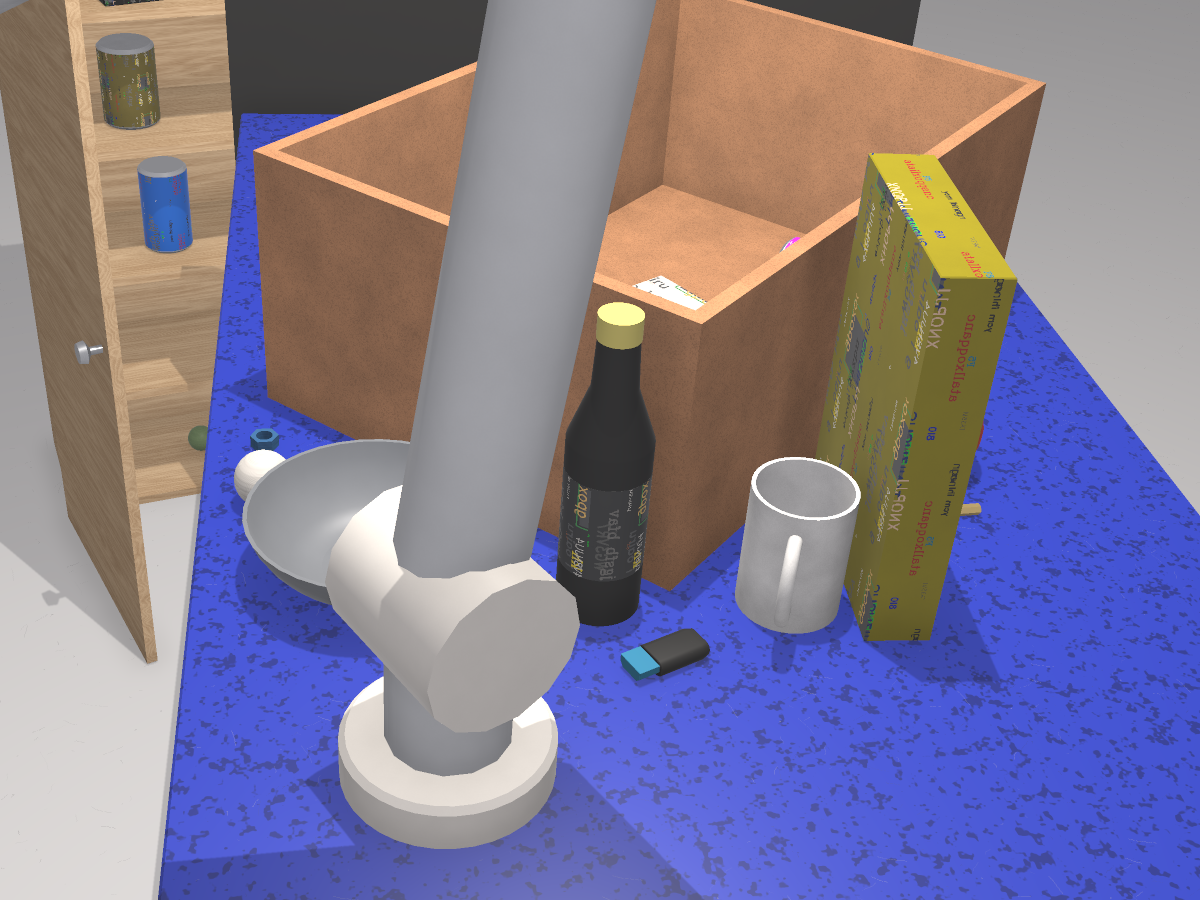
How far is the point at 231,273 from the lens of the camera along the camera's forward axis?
1.472 m

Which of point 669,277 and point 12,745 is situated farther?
point 12,745

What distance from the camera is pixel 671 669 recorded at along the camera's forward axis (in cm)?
103.9

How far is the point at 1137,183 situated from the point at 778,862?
3.057m

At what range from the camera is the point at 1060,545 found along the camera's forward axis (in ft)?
3.930

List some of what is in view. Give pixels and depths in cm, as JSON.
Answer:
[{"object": "nut", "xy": [264, 439], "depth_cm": 124.1}, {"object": "plug", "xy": [665, 654], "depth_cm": 104.2}]

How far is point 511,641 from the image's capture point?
84.5 centimetres

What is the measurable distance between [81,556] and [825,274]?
4.704ft

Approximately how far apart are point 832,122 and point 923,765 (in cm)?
76.8

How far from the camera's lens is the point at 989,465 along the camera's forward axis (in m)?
1.285

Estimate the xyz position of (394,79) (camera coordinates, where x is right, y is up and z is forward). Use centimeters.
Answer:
(-23.8, 42.9, 179.9)

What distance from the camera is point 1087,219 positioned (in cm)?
342.7

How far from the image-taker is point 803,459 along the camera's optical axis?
1.094 metres

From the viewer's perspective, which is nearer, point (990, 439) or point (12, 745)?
point (990, 439)

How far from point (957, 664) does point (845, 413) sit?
19.8cm

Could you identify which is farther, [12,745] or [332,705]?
[12,745]

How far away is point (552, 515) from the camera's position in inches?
45.51

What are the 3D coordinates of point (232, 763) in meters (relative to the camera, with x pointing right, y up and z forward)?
(-0.225, -0.192, 0.950)
